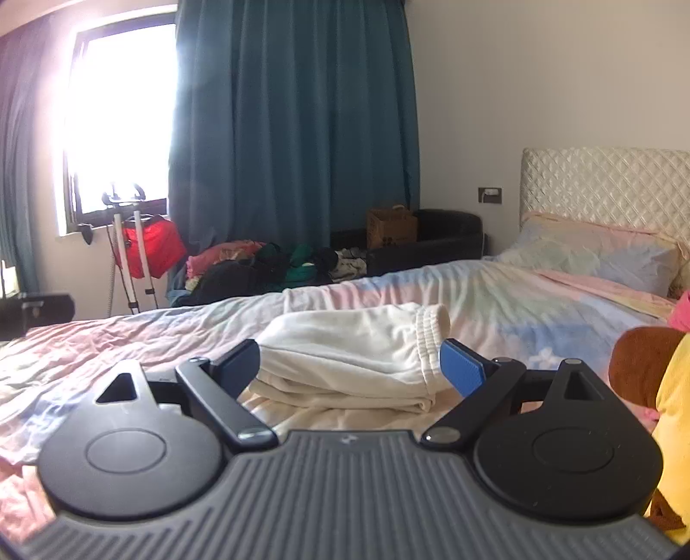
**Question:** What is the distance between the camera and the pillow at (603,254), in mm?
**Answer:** ~757 mm

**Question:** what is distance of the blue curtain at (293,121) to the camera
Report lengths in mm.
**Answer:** ~1726 mm

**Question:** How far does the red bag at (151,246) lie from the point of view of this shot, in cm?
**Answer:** ~131.5 cm

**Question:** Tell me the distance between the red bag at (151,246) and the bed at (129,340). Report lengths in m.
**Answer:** ~0.856 m

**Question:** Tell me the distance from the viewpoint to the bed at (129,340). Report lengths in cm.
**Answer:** ~62.4 cm

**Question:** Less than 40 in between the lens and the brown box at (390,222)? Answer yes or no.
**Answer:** no

